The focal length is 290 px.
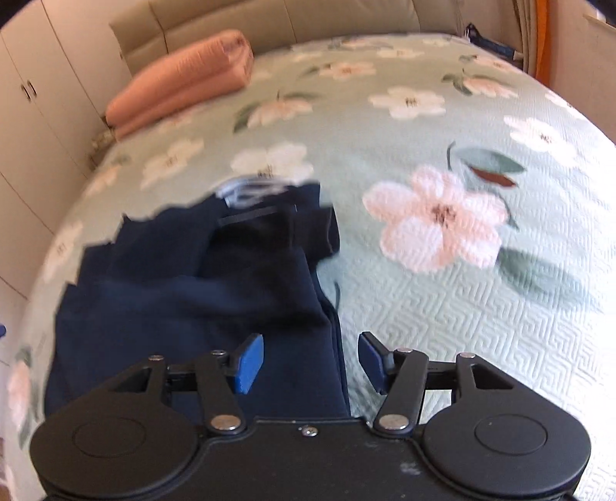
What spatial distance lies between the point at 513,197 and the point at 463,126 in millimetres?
242

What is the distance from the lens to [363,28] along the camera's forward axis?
3.492 feet

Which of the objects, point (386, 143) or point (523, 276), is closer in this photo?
point (523, 276)

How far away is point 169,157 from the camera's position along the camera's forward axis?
0.666m

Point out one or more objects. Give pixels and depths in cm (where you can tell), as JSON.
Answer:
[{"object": "hoodie", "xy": [184, 301], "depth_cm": 31.8}, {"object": "bedspread", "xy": [442, 328], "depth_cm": 27.5}, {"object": "headboard", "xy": [269, 19]}, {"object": "folded blanket", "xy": [180, 80], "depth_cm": 80.8}]

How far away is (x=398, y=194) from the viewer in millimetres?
396

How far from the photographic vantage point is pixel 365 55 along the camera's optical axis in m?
0.880

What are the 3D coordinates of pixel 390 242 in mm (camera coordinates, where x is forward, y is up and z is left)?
(350, 36, -100)

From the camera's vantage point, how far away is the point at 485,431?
4.8 cm

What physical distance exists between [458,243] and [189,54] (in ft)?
3.614

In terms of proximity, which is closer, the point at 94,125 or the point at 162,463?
the point at 162,463

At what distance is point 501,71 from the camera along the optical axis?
2.272ft

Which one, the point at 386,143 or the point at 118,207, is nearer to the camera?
the point at 386,143

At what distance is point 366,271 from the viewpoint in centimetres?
33.4

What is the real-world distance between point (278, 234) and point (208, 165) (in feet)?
1.112

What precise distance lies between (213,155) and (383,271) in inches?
19.40

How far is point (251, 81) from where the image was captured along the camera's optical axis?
35.47 inches

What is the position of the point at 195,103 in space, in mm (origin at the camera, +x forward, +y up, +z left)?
(886, 632, 437)
